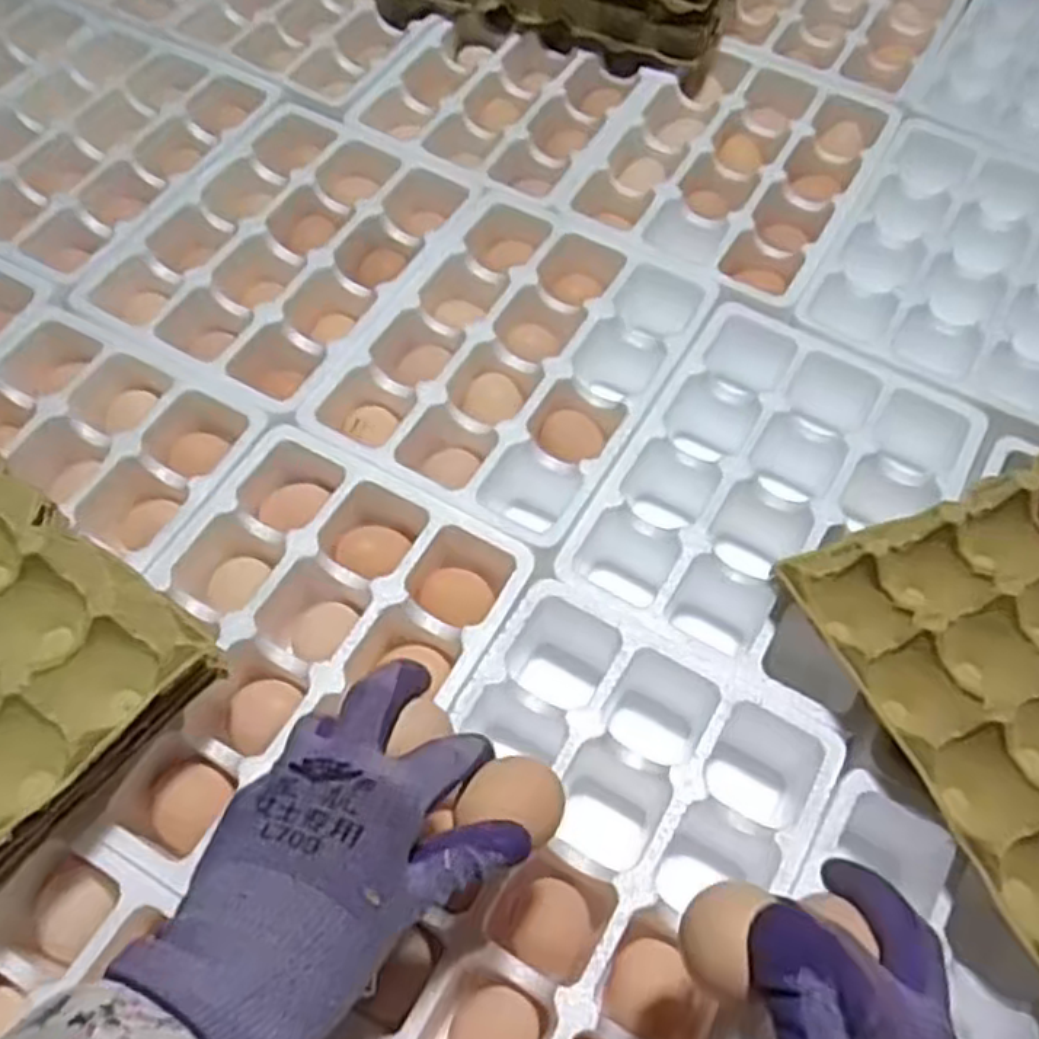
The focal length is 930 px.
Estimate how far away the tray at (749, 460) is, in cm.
58.8
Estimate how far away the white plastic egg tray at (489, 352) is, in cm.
62.9
